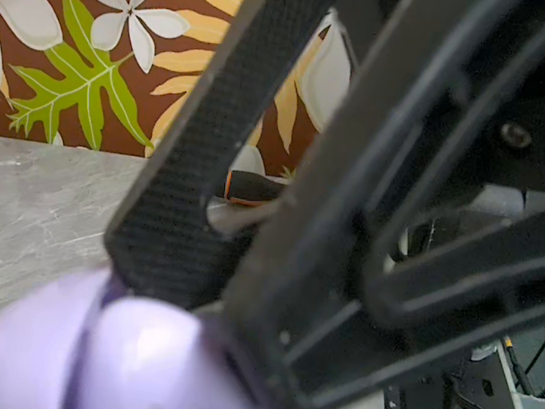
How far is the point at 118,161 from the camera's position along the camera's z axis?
2.311ft

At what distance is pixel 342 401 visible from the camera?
0.056 meters

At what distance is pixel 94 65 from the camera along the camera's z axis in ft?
2.406

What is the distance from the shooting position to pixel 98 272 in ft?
0.240

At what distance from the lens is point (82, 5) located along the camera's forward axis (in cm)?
70.0

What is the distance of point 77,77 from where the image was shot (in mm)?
746

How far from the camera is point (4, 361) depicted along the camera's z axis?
0.053 meters

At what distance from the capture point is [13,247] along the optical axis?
0.505 m
